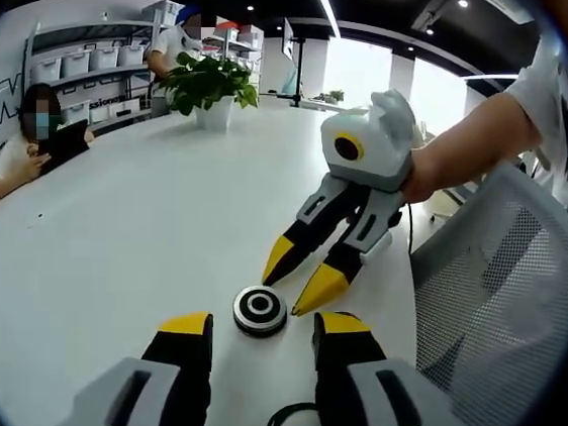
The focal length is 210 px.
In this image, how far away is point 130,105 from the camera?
175.3 centimetres

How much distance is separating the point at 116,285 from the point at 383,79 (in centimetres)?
580.5

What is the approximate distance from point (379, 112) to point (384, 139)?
2.3cm

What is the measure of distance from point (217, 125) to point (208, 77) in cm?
19.3

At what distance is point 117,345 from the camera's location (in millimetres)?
111

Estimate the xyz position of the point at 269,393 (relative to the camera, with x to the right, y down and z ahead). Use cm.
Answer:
(-0.9, 12.7, 11.1)

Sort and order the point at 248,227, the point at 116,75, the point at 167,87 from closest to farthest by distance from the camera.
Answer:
the point at 248,227 → the point at 167,87 → the point at 116,75

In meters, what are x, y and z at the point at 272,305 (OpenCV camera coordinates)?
(-0.009, 0.072, 0.157)

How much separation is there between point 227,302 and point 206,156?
15.13 inches

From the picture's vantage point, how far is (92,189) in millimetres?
307

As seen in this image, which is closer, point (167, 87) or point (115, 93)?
point (167, 87)

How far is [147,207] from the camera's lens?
27.7cm

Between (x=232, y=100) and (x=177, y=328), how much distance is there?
2.589 ft

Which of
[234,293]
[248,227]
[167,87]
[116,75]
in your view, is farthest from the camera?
[116,75]

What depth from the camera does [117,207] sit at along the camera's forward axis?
0.879ft

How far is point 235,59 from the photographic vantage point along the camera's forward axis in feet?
9.86

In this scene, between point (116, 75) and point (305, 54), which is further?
point (305, 54)

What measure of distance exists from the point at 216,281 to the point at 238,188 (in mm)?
192

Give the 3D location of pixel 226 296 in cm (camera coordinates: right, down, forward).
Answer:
(-5.1, 7.5, 17.9)

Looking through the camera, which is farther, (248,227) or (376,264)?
(248,227)

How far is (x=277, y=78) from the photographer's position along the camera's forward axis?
4648 mm

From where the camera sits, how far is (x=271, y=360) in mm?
133

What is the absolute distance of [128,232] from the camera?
0.23 meters
